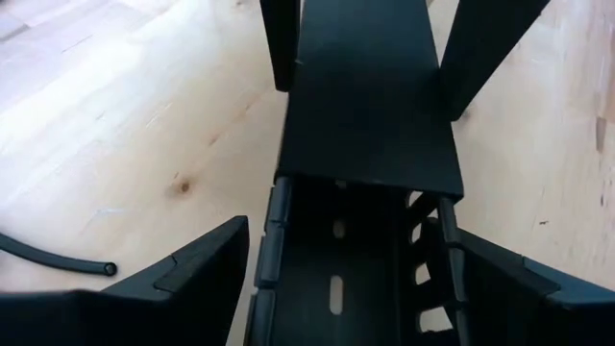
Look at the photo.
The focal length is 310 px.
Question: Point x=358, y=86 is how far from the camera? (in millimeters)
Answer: 94

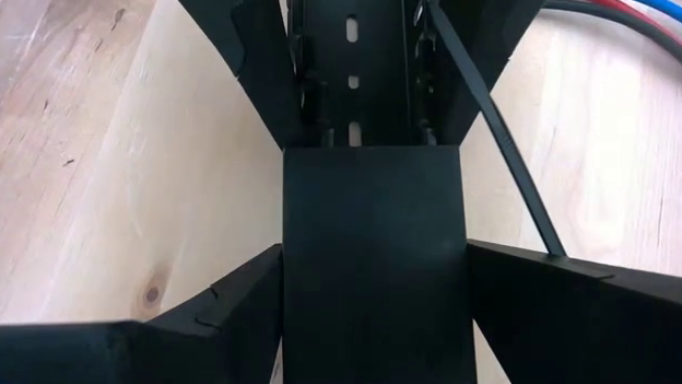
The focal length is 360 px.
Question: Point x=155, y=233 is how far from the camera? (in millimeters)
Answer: 139

